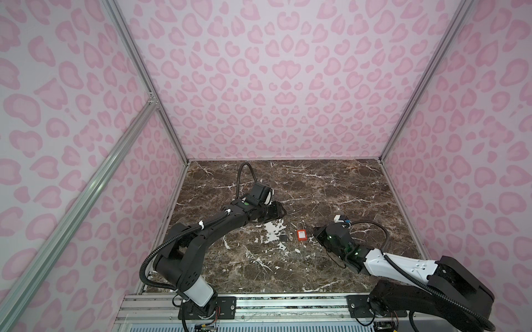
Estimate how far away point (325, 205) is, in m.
1.031
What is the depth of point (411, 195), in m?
1.041
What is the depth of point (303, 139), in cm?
116.6
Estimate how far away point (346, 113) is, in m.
1.040
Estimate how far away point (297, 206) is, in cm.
102.5
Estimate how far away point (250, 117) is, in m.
1.059
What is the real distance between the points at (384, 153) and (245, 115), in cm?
83.5
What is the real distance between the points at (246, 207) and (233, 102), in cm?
58.1
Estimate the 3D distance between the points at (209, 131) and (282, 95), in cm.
43.7
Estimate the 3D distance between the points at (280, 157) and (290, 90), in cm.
42.0
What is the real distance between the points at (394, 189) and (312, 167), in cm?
46.3
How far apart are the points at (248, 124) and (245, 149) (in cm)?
17.4
